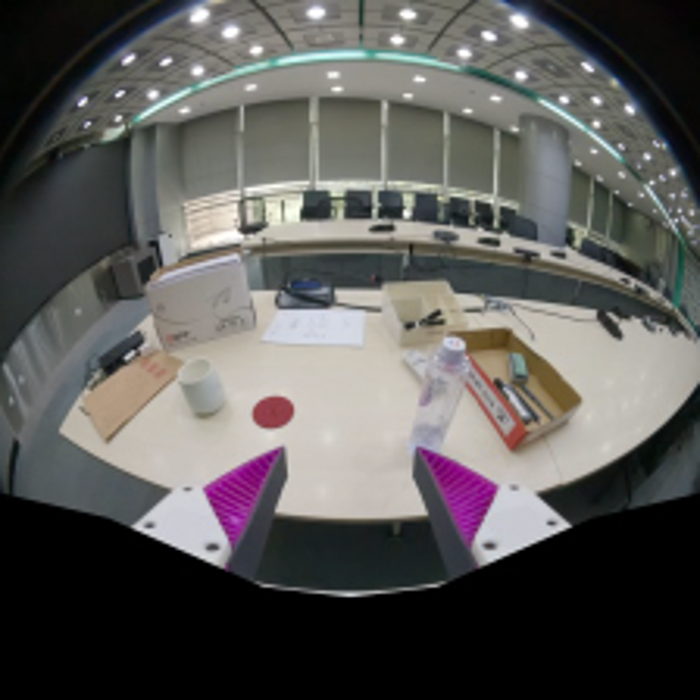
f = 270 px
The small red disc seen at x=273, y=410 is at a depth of 21.5 inches.
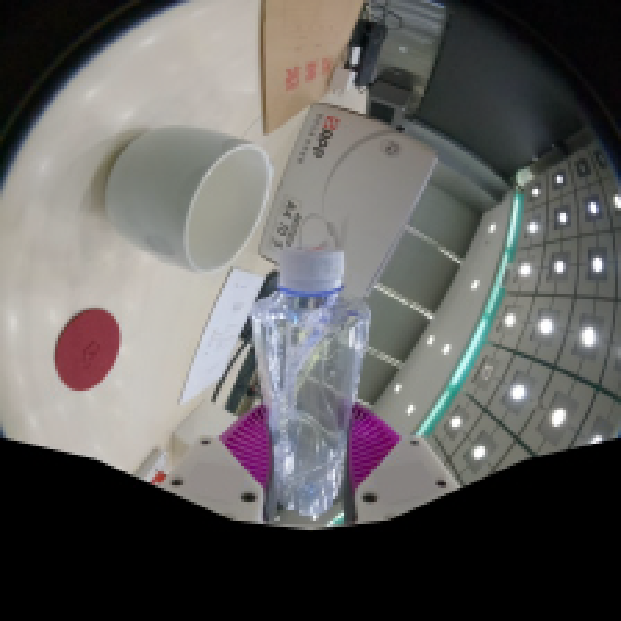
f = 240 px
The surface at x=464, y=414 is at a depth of 92.4 inches.
